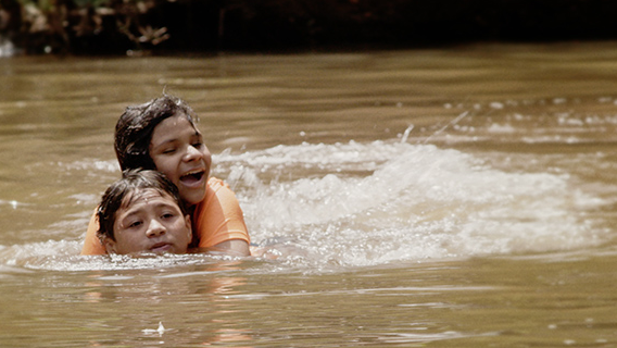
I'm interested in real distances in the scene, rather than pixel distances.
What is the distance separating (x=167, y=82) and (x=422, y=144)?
3774mm

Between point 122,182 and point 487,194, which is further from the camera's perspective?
point 487,194

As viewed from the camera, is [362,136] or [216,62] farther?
[216,62]

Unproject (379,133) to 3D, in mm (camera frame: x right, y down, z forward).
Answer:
(492, -282, 8366)

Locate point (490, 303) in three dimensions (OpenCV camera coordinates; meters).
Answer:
(0.58, 0.41, 3.85)

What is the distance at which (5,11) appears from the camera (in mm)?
14491

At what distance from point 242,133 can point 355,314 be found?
4.79 metres

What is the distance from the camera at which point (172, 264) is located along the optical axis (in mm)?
5230

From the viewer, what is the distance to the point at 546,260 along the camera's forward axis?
15.6 ft

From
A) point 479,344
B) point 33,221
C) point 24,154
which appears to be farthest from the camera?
point 24,154

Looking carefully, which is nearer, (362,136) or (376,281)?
(376,281)

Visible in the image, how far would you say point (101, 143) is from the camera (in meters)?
8.36

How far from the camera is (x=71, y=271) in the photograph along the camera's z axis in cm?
518

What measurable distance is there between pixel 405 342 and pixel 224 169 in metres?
4.41

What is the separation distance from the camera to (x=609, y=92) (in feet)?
32.4

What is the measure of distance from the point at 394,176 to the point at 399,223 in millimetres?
809

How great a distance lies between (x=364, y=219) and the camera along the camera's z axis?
21.8 feet

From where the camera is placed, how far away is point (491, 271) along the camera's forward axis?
14.9 feet

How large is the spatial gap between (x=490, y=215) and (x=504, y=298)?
2336 mm

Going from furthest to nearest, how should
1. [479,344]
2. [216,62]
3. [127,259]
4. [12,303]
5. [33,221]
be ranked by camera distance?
[216,62] > [33,221] > [127,259] > [12,303] > [479,344]

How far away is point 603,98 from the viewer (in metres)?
9.59

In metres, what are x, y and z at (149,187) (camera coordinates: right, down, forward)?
(-0.74, 0.06, 5.56)

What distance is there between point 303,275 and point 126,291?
0.72 m
